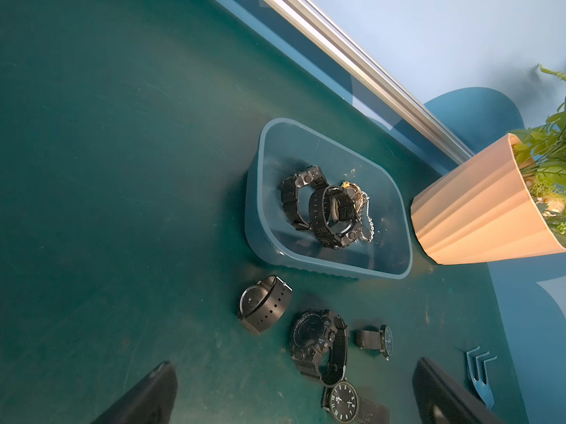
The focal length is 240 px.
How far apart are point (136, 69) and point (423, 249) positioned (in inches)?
20.34

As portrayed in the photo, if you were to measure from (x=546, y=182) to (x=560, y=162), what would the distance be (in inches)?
1.23

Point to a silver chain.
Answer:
(369,220)

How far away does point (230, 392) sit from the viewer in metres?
0.214

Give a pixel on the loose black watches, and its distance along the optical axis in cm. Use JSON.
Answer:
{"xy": [314, 341], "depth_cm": 22.8}

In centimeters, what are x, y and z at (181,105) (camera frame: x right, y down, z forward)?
(-11.7, -11.4, 28.6)

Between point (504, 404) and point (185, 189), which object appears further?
point (504, 404)

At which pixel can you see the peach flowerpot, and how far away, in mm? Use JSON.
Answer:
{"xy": [474, 209], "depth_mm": 361}

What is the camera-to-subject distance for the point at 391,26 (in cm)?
38.5

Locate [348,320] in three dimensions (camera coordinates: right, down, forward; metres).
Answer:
(0.088, 0.136, 0.307)

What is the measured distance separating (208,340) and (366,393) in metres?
0.212

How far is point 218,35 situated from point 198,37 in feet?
0.109

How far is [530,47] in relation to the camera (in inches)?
14.99

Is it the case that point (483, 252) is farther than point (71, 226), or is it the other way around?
point (483, 252)

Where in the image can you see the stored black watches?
(327, 213)

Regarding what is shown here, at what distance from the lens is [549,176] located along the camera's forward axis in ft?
1.154

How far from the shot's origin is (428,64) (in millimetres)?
421

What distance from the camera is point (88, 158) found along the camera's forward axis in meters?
0.222

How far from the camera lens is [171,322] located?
0.690 feet

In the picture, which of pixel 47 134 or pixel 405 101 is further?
pixel 405 101

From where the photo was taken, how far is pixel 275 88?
14.97 inches

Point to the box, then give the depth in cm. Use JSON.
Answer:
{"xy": [253, 213], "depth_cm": 22.8}
